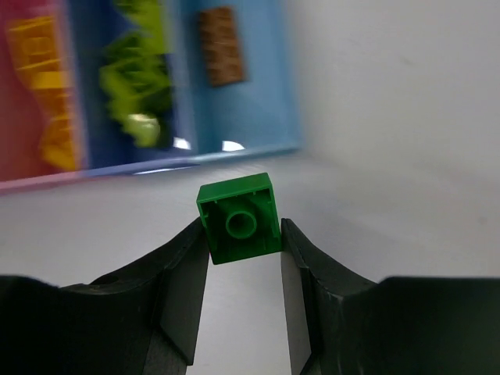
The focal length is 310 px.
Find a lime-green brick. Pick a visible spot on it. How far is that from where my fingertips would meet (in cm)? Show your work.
Where the fingertips would meet: pixel (244, 224), depth ≈ 14.9 cm
Lime-green brick: pixel (238, 215), depth ≈ 13.7 cm
Ahead = object depth − fingertip depth = 13.7 − 14.9 = -1.2 cm
Right of the fingertips ≈ -0.2 cm
Down from the fingertips ≈ -0.6 cm
Distance = √(ahead² + right² + down²) = √((-1.2)² + (-0.2)² + (-0.6)²) = 1.4 cm
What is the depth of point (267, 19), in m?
0.262
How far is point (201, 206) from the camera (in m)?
0.127
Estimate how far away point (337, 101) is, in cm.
26.4
